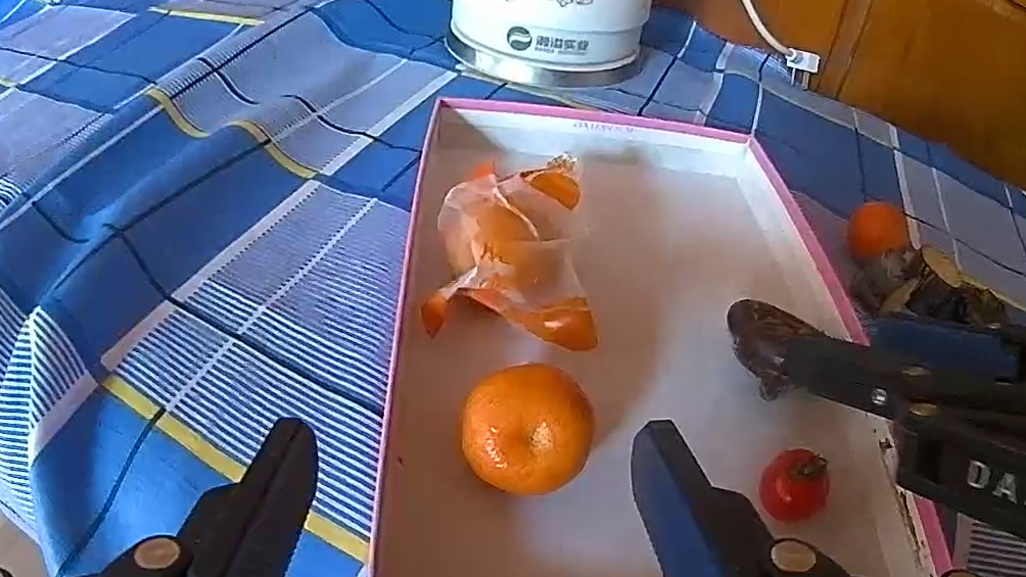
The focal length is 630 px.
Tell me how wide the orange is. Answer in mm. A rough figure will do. 41 mm
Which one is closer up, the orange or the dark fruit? the orange
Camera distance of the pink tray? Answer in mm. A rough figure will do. 179 mm
